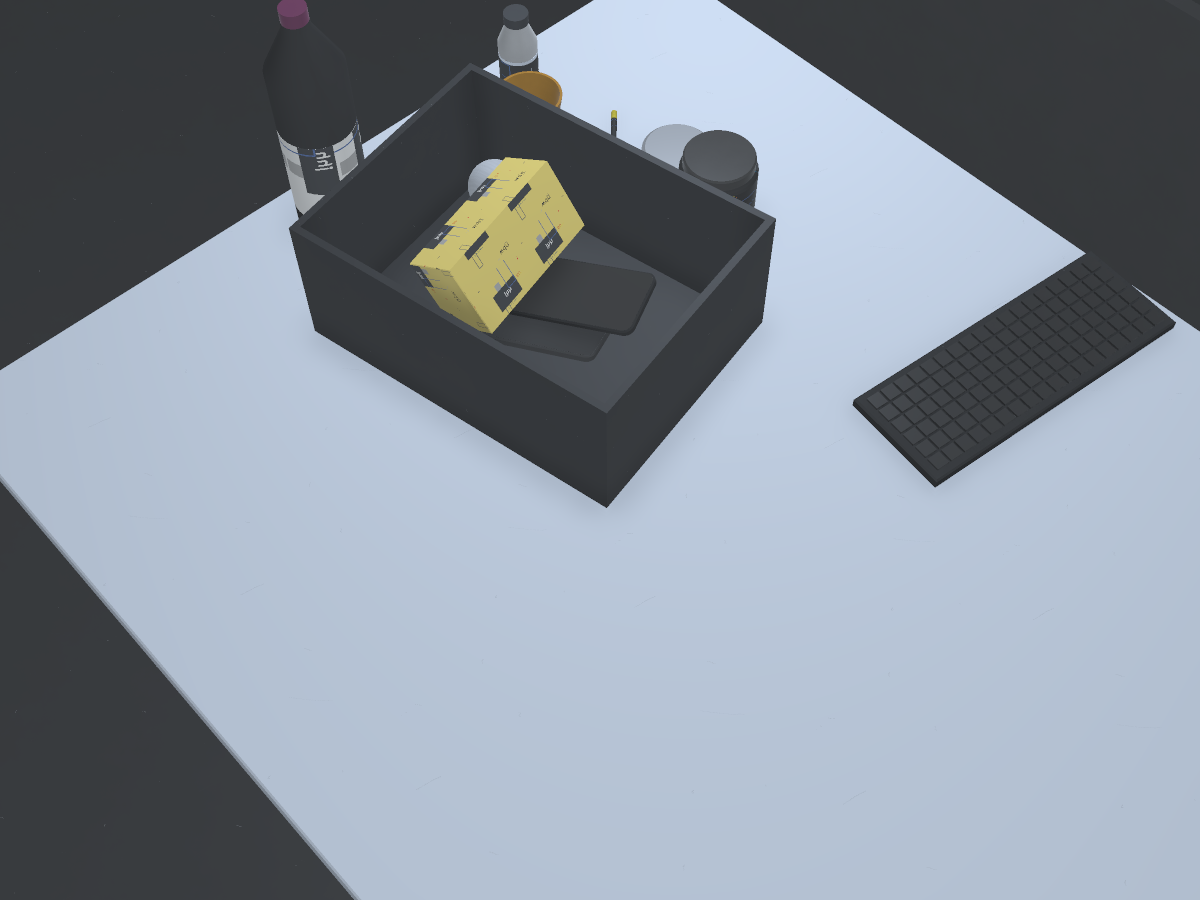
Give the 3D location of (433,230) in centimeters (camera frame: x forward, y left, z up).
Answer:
(179.9, 19.4, 25.6)

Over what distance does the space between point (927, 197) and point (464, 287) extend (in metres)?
0.63

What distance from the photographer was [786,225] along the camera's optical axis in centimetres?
180.5

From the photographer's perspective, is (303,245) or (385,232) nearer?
(303,245)

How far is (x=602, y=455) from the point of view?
151.4 centimetres

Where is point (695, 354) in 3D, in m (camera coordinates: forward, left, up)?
(1.583, -0.098, 0.098)

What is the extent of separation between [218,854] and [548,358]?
1.01 meters

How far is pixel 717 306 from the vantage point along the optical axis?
5.137ft

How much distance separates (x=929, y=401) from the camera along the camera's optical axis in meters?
1.64

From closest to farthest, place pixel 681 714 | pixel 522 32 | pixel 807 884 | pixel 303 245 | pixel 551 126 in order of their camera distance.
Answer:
1. pixel 807 884
2. pixel 681 714
3. pixel 303 245
4. pixel 551 126
5. pixel 522 32

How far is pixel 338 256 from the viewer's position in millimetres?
1558

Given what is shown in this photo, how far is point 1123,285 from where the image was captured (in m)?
1.73

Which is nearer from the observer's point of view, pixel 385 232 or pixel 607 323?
pixel 607 323

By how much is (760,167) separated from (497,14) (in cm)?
156.3

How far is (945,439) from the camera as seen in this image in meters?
1.62

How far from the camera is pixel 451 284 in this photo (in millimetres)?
1510

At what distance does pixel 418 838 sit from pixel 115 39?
2338mm
